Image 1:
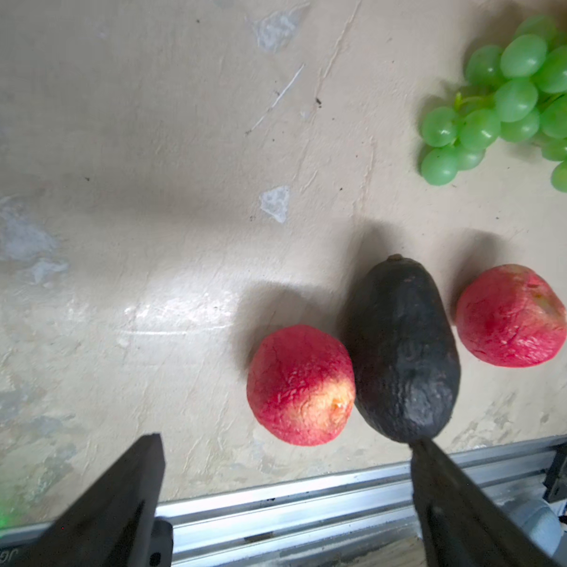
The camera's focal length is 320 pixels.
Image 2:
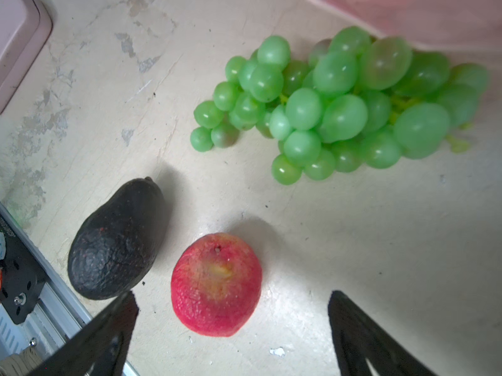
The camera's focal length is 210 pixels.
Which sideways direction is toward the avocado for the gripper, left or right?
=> Left.
